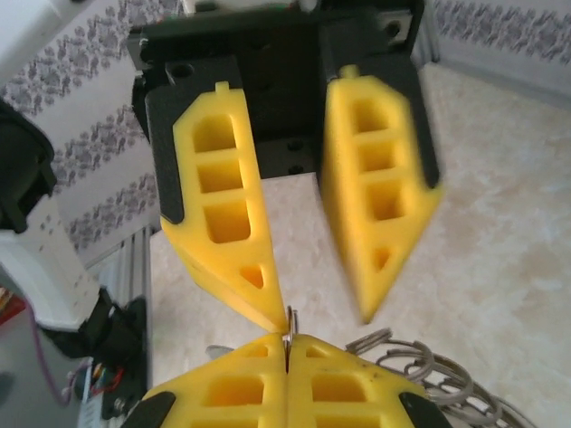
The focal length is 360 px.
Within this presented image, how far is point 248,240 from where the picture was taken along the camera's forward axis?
0.09 metres

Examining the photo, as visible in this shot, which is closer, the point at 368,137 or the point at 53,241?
the point at 368,137

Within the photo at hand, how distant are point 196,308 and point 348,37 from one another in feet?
1.72

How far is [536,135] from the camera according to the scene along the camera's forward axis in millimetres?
497

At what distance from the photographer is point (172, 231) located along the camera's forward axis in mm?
88

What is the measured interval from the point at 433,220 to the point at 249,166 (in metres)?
0.44

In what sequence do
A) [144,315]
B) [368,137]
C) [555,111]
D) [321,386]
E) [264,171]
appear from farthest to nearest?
[144,315] > [555,111] > [264,171] > [368,137] > [321,386]

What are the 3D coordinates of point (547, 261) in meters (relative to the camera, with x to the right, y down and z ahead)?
(0.281, 0.051, 0.376)

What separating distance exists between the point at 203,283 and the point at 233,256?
0.02 meters

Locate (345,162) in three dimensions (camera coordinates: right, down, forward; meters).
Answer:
(0.016, -0.014, 0.095)

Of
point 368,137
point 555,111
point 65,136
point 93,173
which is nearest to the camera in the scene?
point 368,137

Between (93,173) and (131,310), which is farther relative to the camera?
(93,173)

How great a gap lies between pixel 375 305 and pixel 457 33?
768 millimetres

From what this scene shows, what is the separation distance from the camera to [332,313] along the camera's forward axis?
450 mm

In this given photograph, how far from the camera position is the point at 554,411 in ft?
0.96

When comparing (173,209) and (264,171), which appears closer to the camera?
(173,209)

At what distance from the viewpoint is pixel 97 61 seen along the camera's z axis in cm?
61.1

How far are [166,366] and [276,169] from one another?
0.46 metres

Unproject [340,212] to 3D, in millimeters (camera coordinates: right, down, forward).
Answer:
(16, -1, 105)

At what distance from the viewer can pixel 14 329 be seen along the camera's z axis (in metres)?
0.76

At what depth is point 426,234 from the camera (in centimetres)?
46.8

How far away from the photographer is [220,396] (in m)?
0.07

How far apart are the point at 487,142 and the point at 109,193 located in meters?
0.71
